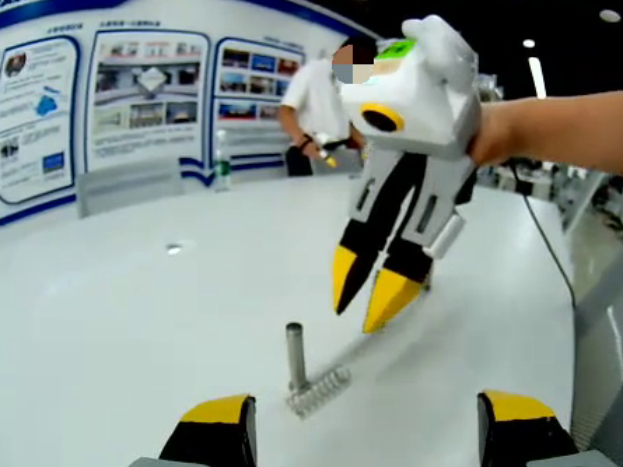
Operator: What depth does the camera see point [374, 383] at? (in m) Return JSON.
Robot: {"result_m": 0.204}
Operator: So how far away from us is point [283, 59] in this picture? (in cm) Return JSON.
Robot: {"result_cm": 242.1}
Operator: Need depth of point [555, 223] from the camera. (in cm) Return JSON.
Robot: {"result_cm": 72.3}
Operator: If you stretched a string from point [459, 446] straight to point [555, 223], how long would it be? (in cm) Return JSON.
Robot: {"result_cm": 92.4}
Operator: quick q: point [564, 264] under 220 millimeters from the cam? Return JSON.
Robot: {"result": false}
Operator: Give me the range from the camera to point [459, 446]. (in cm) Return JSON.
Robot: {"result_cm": 13.7}
